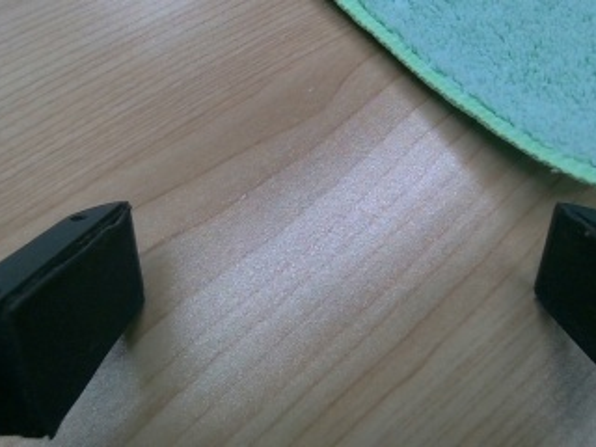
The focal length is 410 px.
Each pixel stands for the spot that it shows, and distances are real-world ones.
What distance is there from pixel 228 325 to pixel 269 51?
84 mm

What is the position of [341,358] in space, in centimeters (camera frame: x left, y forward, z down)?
(-1.0, 9.0, 3.0)

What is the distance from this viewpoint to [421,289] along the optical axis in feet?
0.32

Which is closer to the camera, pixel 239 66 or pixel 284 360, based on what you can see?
pixel 284 360

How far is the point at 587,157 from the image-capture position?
0.10 m

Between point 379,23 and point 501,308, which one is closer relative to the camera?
point 501,308

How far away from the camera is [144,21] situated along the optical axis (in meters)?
0.13

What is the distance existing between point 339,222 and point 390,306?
24 mm

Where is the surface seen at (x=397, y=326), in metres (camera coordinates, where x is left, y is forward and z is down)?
(-0.023, 0.093, 0.024)

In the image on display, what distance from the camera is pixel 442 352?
3.55 inches

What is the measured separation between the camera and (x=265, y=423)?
86 mm

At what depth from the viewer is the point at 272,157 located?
11.1cm

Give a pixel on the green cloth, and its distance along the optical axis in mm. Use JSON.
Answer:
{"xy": [561, 84], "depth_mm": 115}

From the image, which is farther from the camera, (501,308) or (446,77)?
(446,77)

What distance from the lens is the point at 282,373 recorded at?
90mm

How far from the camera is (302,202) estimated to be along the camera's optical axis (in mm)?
106

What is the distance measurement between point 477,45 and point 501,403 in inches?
3.98

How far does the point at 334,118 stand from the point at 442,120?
0.102 feet
